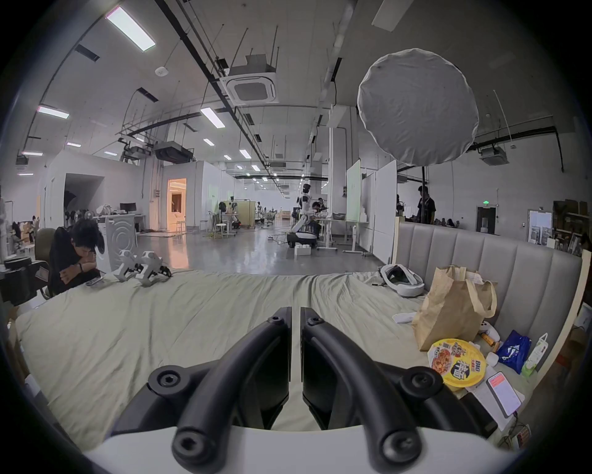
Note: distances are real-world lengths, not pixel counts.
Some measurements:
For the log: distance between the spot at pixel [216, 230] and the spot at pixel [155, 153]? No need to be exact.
~13 feet

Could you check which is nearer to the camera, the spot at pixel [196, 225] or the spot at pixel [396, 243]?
The spot at pixel [396, 243]

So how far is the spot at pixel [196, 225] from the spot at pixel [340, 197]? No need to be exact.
~18 feet

